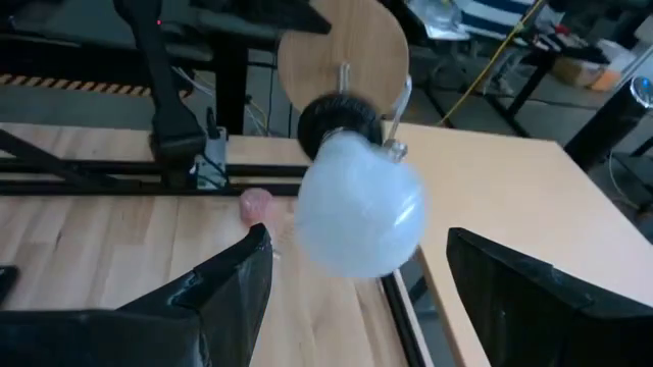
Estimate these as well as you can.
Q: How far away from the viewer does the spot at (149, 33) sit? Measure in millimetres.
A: Roughly 497 millimetres.
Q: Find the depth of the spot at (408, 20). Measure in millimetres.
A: 2009 millimetres from the camera.
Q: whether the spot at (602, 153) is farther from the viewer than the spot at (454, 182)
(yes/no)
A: Yes
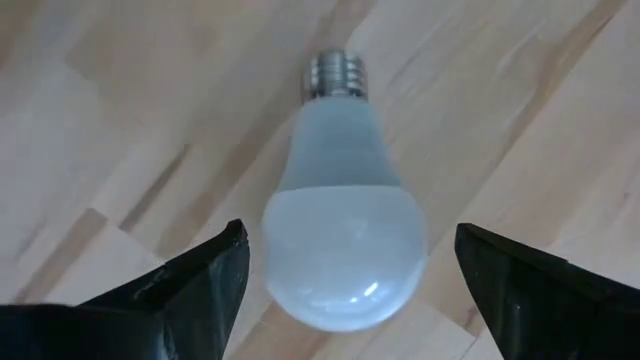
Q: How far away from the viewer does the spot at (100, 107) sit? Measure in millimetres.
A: Roughly 132 millimetres.
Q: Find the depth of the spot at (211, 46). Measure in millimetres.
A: 134 millimetres from the camera.
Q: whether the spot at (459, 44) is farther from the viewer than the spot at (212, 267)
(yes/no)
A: Yes
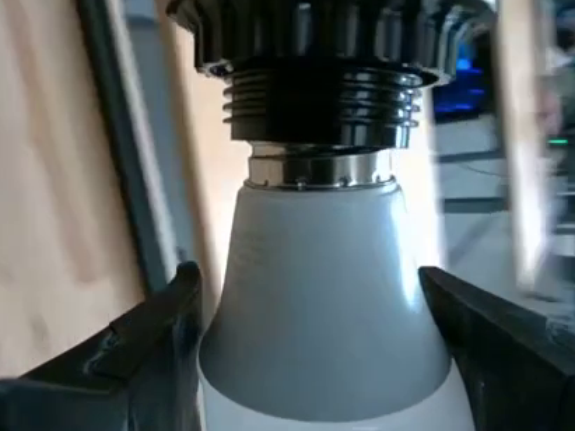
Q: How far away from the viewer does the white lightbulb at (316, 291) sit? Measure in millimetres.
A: Roughly 79 millimetres.
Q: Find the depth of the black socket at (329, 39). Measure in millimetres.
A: 70 millimetres from the camera.
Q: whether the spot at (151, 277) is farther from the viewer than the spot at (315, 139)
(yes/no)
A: Yes
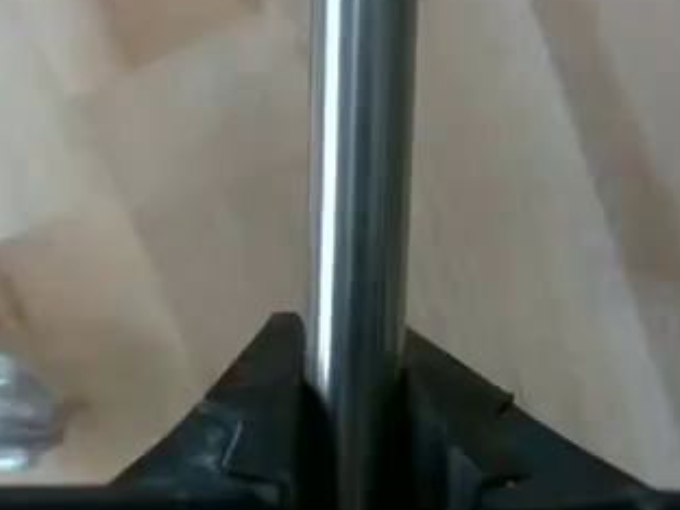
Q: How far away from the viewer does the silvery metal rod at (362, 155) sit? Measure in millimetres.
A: Roughly 78 millimetres.
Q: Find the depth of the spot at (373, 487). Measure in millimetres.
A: 82 millimetres from the camera.
